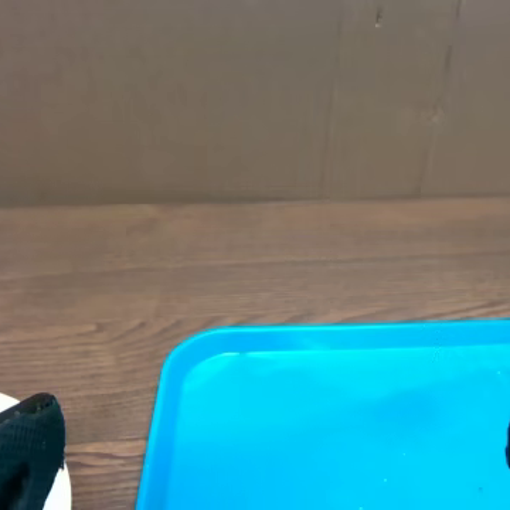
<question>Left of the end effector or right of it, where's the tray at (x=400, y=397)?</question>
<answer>Right!</answer>
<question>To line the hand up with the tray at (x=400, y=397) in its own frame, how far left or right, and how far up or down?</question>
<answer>Right by 80 millimetres, then down by 158 millimetres.</answer>
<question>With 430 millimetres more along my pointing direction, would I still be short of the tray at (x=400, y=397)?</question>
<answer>No.</answer>
